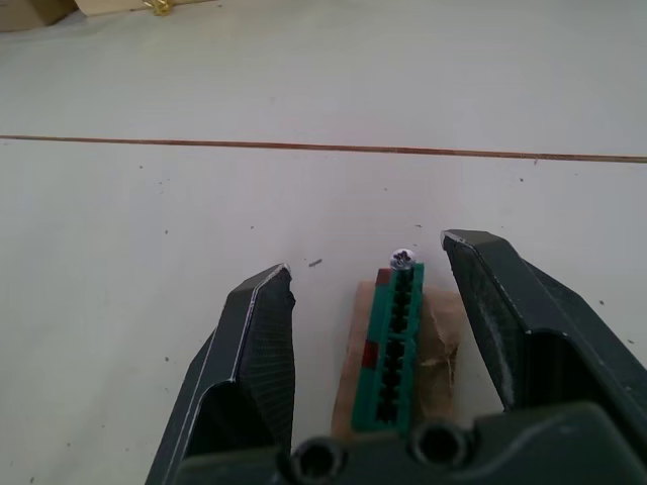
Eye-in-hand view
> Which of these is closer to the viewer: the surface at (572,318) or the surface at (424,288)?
In this photo, of the surface at (572,318) and the surface at (424,288), the one closer to the camera is the surface at (572,318).
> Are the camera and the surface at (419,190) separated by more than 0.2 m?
no
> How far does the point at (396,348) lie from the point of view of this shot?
The point at (396,348) is at a depth of 0.097 m.
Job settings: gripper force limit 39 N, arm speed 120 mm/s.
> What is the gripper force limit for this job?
The gripper force limit is 39 N.
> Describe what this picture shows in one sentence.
Two dark gripper fingers are positioned on either side of a green block-like part with dark slots, which sits on a brown piece of material on a pale surface with a thin brown line across it.
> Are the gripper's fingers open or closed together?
Open, with a gap between them
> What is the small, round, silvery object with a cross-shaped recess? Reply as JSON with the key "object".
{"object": "screw head"}
